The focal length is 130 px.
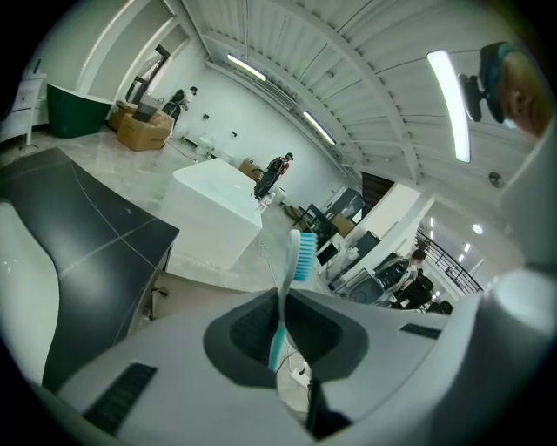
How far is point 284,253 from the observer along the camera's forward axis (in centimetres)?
217.0

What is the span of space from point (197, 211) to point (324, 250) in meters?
2.33

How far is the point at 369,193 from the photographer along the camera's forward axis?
3.57 m

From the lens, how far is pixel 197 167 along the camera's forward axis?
105.0 cm

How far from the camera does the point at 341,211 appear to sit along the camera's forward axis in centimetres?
354.0

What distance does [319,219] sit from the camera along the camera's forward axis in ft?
10.45

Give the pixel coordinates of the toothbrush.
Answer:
(289, 280)

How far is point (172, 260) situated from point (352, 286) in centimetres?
264.3

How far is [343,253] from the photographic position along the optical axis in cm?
216.4

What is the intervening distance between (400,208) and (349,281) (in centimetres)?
229.7

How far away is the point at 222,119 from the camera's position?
10.799 feet

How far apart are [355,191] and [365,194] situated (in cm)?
58.9

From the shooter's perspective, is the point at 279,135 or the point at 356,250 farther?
the point at 279,135

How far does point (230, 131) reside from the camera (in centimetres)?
353.2

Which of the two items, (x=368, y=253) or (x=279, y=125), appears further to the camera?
(x=279, y=125)

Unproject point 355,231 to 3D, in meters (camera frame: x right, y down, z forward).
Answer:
(1.714, 0.191, 2.767)

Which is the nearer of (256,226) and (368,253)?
(256,226)

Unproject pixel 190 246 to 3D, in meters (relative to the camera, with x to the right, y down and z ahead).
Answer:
(-0.751, 0.199, 0.950)
